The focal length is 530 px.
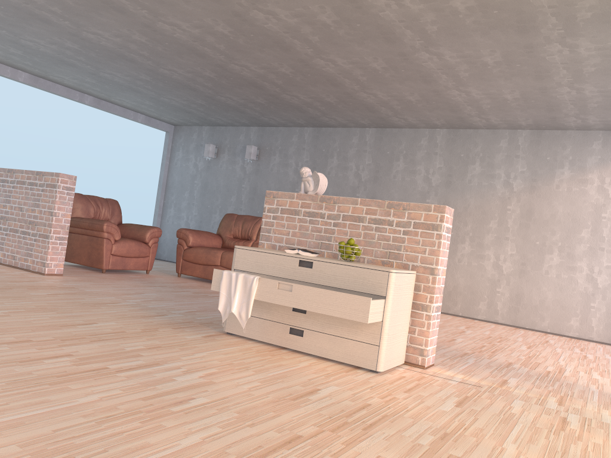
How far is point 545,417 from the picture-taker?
264 centimetres

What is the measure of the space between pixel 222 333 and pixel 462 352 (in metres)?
1.92

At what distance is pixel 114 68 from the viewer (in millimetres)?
6421

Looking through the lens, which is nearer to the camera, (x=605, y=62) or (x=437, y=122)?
(x=605, y=62)

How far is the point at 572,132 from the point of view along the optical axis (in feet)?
21.0

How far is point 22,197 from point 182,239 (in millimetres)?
2013

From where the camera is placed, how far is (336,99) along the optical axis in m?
6.47

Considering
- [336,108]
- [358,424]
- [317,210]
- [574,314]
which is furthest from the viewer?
[336,108]

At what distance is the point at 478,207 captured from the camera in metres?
6.87

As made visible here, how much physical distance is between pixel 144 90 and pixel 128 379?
5844mm

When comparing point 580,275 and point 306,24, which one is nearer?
point 306,24

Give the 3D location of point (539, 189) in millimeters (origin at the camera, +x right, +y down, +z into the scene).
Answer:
(2882, -489, 6527)

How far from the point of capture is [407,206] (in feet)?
11.6

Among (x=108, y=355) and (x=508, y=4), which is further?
(x=508, y=4)

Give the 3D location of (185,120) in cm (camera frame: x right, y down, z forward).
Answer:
(-205, -186, 902)

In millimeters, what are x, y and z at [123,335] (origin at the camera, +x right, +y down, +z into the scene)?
(-1092, 638, 3169)

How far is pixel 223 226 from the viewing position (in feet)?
25.0

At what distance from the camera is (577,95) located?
5.15 meters

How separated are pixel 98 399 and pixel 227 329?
1.60 meters

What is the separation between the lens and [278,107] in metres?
7.23

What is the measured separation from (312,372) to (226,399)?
30.4 inches

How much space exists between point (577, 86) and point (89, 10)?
4.49 meters

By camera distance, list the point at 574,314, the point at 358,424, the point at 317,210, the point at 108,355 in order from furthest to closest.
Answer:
1. the point at 574,314
2. the point at 317,210
3. the point at 108,355
4. the point at 358,424
